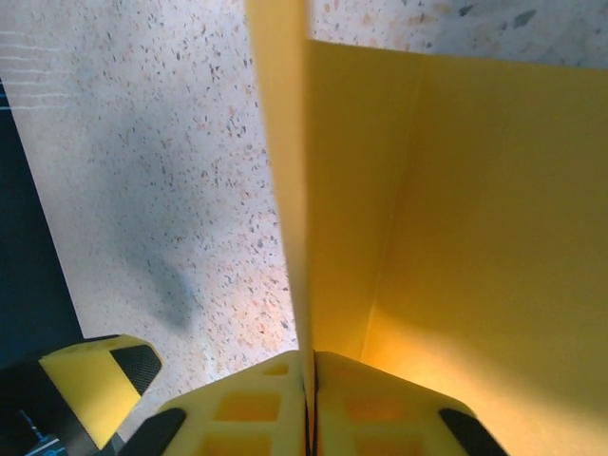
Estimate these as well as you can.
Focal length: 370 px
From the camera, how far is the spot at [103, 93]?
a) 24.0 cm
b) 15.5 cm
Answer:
a) 24.0 cm
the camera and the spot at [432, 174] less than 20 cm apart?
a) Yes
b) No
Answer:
a) Yes
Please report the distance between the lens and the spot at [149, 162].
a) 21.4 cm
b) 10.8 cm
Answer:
a) 21.4 cm
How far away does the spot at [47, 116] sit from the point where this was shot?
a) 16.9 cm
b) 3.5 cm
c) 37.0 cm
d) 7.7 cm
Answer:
c) 37.0 cm
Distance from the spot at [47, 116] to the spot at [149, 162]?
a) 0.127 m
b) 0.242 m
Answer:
b) 0.242 m
